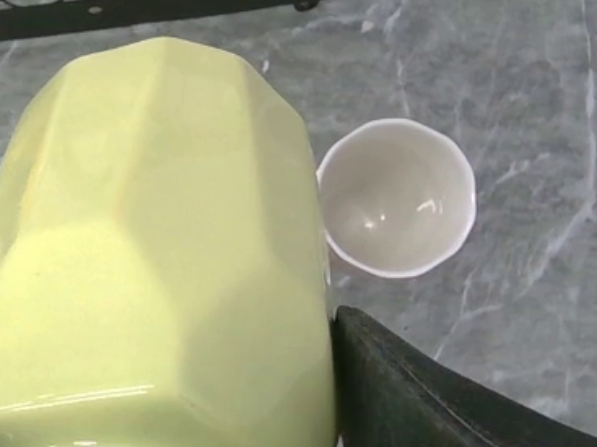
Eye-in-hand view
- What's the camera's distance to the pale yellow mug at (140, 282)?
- 107 millimeters
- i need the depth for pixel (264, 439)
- 102 millimeters
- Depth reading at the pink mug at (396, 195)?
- 457 millimeters
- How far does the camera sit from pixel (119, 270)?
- 108 millimeters
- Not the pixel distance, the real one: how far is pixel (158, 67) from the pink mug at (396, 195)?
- 314 millimeters
